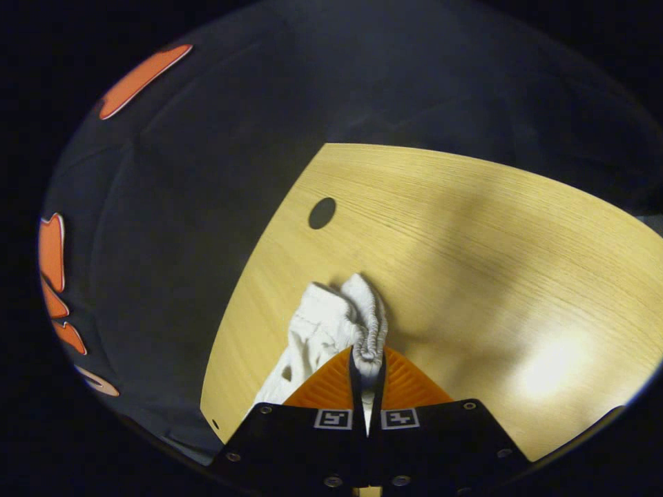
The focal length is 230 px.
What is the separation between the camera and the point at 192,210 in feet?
1.169

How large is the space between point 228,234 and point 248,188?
109 mm

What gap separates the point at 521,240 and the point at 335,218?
238 mm

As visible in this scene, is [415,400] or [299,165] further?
[299,165]

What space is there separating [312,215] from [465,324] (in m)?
0.281

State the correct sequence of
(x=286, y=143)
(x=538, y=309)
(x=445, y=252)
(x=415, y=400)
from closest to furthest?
(x=415, y=400) < (x=538, y=309) < (x=445, y=252) < (x=286, y=143)

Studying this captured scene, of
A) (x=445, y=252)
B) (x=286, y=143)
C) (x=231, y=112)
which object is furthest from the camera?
(x=286, y=143)

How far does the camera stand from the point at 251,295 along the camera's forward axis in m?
0.390

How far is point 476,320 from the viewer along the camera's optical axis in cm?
14.0

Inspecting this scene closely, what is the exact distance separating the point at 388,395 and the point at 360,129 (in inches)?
20.70

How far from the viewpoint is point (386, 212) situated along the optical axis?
255 millimetres

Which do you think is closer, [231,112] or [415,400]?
[415,400]

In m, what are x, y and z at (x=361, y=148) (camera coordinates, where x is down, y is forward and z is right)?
(-0.208, 0.363, 0.049)

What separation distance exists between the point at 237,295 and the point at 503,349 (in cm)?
46.3

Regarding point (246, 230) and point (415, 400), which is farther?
point (246, 230)

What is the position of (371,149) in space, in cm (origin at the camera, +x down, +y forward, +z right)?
(-19.4, 34.2, 6.3)

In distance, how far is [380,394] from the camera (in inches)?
3.13

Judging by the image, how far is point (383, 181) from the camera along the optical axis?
0.927 feet

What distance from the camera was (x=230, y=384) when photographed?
34.4 cm

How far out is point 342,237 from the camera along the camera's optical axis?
0.936 feet

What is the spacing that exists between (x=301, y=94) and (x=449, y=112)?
34.6 centimetres

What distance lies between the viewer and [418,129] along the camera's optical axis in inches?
17.03

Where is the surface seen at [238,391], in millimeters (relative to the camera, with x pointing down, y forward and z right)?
(307, 314, -194)
